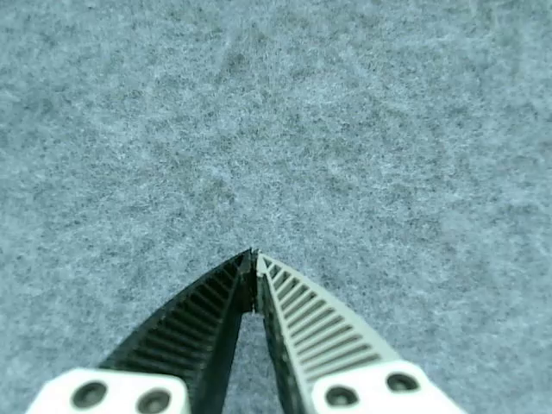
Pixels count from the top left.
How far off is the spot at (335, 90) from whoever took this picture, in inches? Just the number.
5.4

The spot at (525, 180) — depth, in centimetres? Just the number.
13.4

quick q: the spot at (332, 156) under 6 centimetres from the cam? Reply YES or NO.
NO

